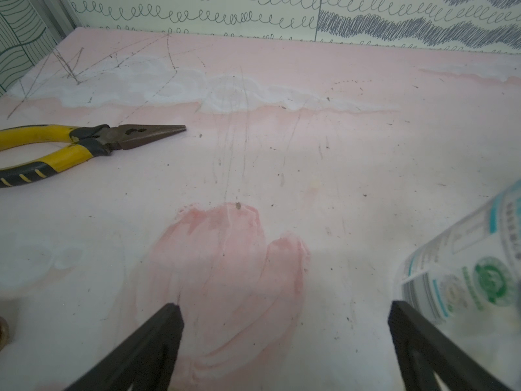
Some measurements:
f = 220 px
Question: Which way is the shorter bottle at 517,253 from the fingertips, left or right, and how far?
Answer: 7.8 cm to the right

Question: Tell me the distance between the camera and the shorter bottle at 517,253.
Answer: 7.3 cm

